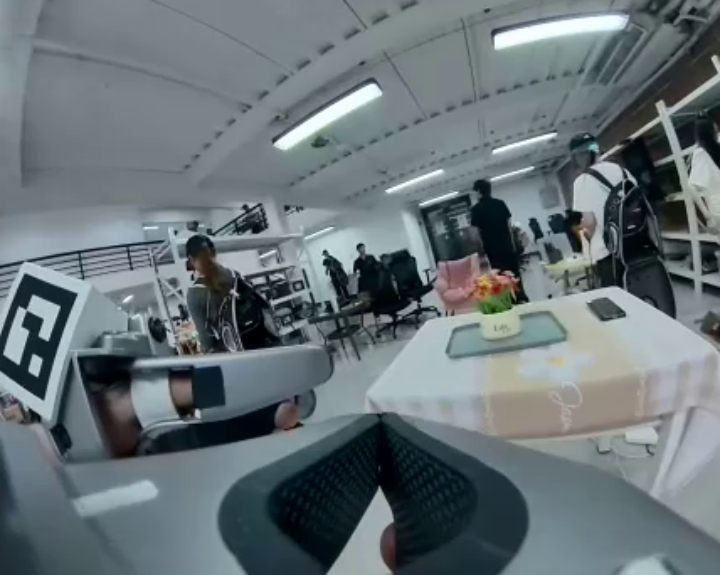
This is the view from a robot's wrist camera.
- Distance (the point at (434, 172), the tray at pixel (545, 330)): 4.64m
- distance from camera to the point at (318, 98): 2.22m
- the tray at pixel (545, 330) z-depth: 0.61m
- estimated depth of the point at (293, 313): 3.70m
- greater camera distance (the point at (492, 64), the point at (434, 172)): the point at (434, 172)
- 3D distance between the point at (450, 355) and the point at (492, 64): 3.25m
- distant one of the point at (450, 355), the point at (411, 390): the point at (450, 355)
- lens-to-point at (502, 293) distance: 0.68m
